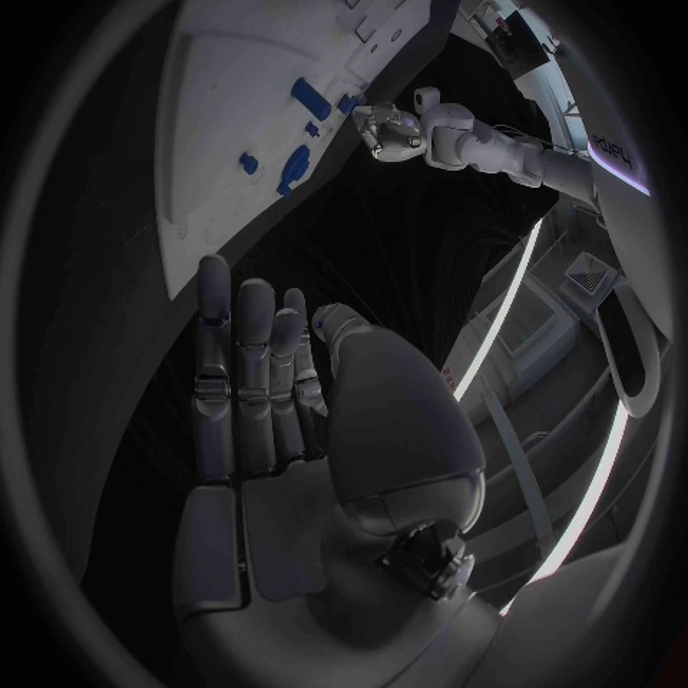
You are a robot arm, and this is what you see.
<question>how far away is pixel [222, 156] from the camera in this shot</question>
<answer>About 4.0 in.</answer>
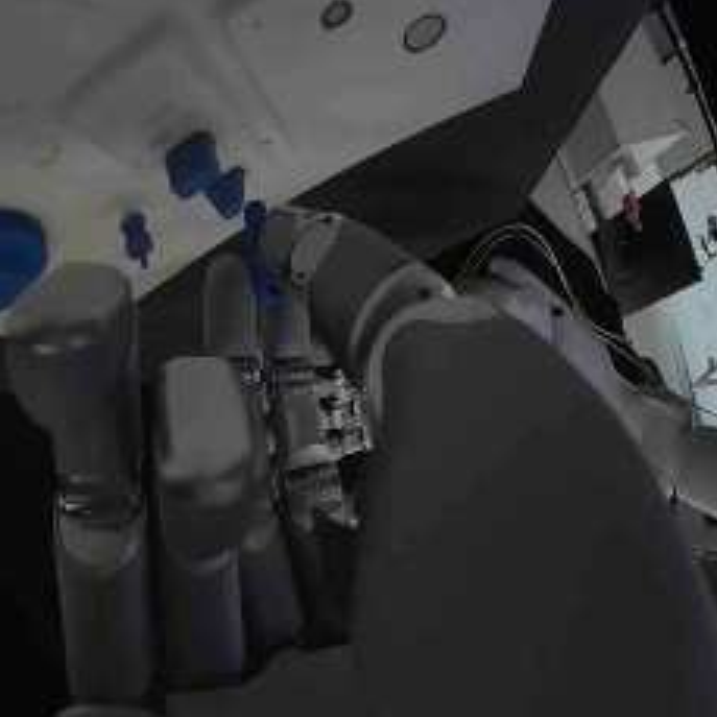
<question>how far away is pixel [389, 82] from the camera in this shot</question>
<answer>About 8.2 in.</answer>
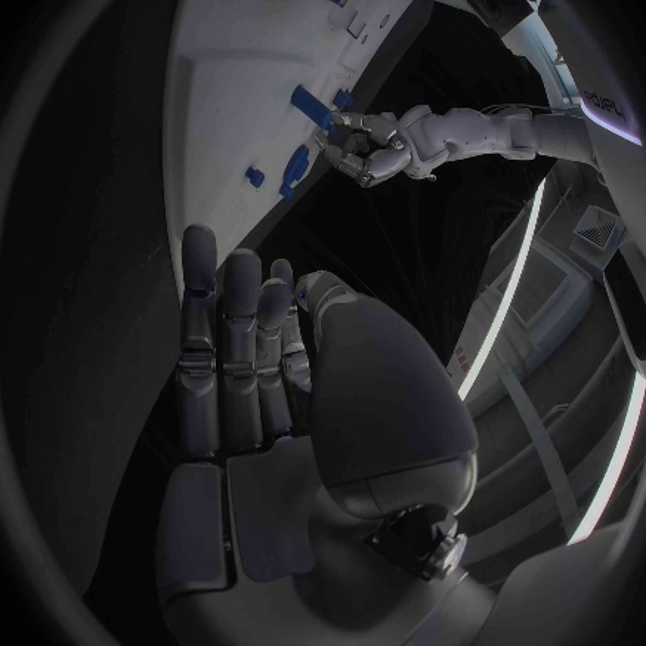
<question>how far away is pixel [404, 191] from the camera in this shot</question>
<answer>About 31.3 in.</answer>
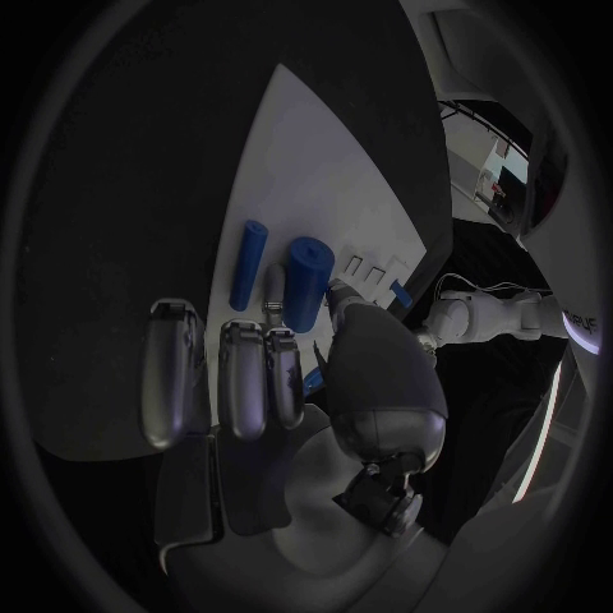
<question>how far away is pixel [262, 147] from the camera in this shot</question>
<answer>About 2.9 in.</answer>
